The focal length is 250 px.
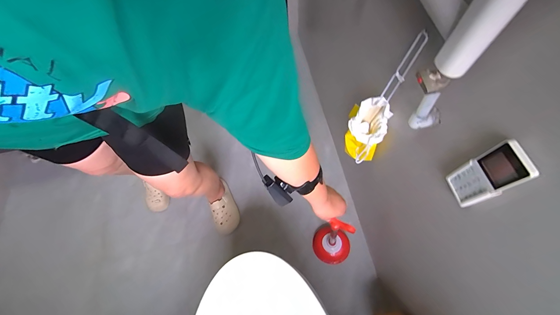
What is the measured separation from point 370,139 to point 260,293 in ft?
1.652

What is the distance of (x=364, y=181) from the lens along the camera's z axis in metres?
0.993

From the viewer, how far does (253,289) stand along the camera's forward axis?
647 mm

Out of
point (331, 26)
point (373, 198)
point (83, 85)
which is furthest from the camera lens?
point (373, 198)

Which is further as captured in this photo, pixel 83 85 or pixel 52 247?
pixel 52 247

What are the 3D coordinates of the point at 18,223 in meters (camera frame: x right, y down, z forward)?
(-1.205, 0.305, 1.134)

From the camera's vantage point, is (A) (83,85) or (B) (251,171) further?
(B) (251,171)

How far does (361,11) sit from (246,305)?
0.856 metres

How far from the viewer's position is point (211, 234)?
3.649 feet

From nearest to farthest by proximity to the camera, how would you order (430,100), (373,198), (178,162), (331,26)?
1. (430,100)
2. (178,162)
3. (331,26)
4. (373,198)

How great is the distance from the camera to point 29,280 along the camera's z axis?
3.375ft

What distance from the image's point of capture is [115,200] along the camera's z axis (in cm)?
122.3

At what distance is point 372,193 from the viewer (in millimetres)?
946

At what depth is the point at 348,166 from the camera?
1080mm

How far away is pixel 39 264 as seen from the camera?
1080mm

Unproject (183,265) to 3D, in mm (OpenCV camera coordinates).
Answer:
(-412, 461, 1051)

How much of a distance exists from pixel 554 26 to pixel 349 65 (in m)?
0.567

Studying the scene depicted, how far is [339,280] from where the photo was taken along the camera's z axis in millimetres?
1024

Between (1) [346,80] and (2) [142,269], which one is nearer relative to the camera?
(1) [346,80]

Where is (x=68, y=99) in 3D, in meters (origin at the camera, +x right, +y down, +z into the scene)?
(-0.183, -0.050, 0.213)

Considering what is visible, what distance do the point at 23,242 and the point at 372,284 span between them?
1531 millimetres

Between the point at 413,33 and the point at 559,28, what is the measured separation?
25.5cm

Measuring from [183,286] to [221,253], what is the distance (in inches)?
7.68
